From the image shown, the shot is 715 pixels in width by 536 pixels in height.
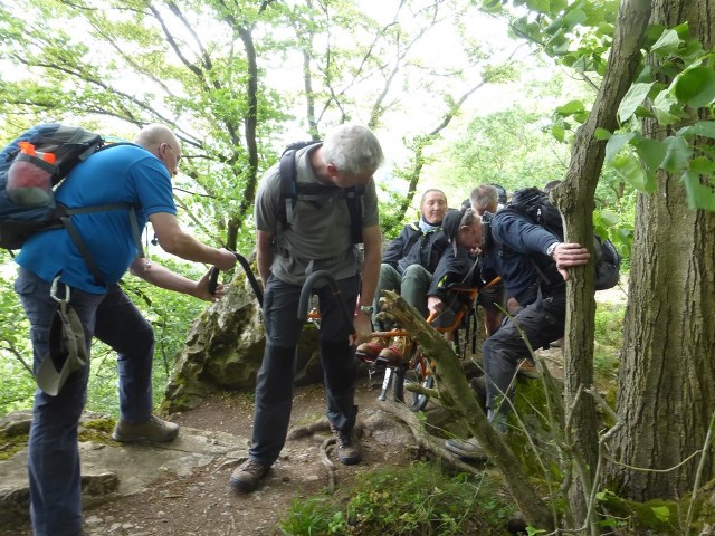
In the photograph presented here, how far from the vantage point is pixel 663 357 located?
2.27 m

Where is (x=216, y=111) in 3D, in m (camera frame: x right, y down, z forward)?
(-2.77, -3.08, 9.83)

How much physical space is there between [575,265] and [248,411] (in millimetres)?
4534

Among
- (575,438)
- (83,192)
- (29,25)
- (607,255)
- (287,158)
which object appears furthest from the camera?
(29,25)

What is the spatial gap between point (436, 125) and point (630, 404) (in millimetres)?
12716

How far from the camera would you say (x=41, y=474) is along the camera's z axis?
2.50 m

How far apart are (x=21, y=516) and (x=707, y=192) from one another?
360 cm

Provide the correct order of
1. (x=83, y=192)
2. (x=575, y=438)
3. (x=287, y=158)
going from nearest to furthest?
(x=575, y=438) < (x=83, y=192) < (x=287, y=158)

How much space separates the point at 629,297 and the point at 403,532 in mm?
1601

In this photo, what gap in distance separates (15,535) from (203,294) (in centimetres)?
167

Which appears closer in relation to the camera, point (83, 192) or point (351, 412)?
point (83, 192)

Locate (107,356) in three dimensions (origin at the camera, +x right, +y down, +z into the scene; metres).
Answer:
(-6.23, 2.21, 12.50)

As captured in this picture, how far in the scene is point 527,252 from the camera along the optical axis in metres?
3.49

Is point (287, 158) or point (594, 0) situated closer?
point (594, 0)

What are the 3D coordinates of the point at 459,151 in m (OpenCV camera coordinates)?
(3.33, -3.81, 16.34)

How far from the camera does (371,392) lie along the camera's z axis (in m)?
5.71

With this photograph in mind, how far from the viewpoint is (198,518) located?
304cm

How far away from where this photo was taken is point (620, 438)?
240 centimetres

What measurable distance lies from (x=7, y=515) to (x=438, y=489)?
95.3 inches

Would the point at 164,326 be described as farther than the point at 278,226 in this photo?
Yes

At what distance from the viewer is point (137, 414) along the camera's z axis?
371 cm

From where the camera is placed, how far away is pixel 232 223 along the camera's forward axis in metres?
10.9

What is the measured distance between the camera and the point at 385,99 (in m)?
14.1
